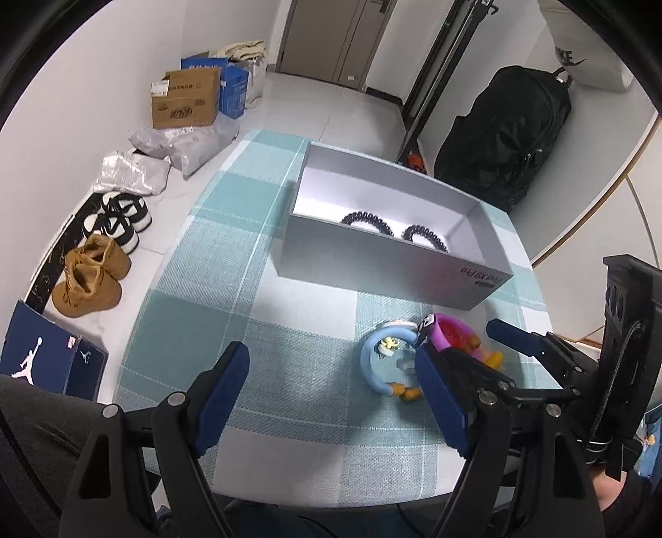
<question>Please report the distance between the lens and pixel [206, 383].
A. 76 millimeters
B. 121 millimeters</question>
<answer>A. 76 millimeters</answer>
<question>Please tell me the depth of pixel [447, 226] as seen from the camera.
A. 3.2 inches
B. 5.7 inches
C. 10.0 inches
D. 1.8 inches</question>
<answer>C. 10.0 inches</answer>
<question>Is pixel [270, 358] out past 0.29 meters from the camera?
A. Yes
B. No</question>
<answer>B. No</answer>
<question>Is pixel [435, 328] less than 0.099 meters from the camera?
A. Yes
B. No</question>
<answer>B. No</answer>
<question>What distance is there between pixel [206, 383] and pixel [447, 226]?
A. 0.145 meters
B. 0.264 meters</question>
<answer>B. 0.264 meters</answer>
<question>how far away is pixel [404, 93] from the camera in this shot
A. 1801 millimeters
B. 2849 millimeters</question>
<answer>A. 1801 millimeters</answer>
